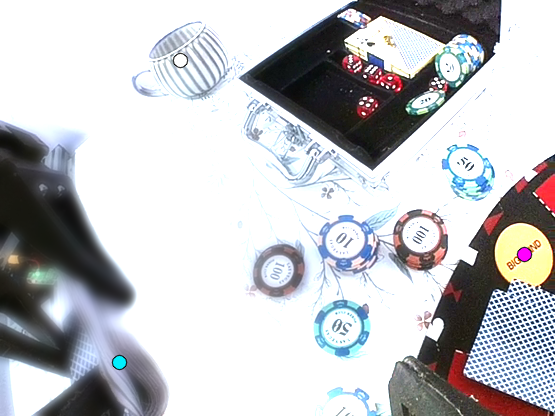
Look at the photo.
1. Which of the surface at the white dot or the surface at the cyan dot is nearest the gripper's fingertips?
The surface at the cyan dot.
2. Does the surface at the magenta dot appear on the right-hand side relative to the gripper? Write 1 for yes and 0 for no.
1
